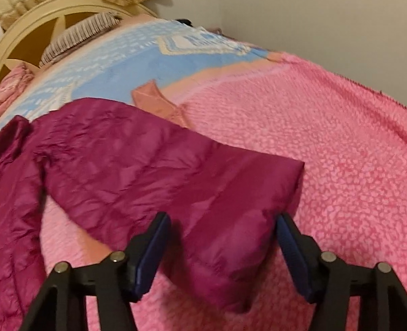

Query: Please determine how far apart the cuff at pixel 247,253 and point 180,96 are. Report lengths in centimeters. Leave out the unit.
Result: 24.9
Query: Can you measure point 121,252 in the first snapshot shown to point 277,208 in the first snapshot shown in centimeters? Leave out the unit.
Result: 8.3
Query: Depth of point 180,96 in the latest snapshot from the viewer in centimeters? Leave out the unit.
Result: 29.0
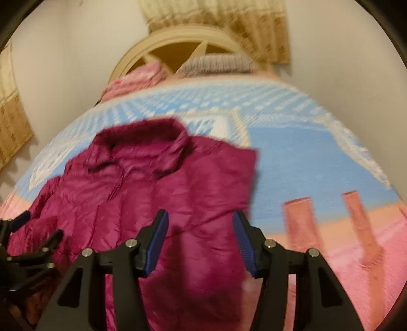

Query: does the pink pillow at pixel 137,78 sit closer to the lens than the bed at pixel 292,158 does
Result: No.
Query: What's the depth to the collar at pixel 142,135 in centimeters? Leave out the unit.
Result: 30.4
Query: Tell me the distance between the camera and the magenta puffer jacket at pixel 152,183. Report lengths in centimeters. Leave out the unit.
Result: 21.4
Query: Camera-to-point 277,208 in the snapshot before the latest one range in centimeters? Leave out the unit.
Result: 10.8
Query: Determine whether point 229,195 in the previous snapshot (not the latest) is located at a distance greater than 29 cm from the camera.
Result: No.
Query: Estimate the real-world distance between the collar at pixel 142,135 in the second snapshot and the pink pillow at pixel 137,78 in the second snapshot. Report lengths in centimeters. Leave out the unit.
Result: 106.7
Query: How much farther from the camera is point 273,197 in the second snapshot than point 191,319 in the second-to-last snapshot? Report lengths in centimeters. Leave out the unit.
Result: 9.7
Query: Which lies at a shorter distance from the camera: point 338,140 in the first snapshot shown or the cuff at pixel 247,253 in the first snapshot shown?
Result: cuff at pixel 247,253 in the first snapshot shown
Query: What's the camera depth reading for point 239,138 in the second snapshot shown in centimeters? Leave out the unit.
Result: 31.2
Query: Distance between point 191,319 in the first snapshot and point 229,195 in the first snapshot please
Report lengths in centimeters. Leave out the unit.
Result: 8.5
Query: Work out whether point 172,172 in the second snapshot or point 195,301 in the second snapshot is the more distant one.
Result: point 172,172 in the second snapshot
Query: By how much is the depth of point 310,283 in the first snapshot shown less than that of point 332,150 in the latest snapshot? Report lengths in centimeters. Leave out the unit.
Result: 18.8
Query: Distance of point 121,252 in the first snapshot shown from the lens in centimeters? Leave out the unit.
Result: 7.7
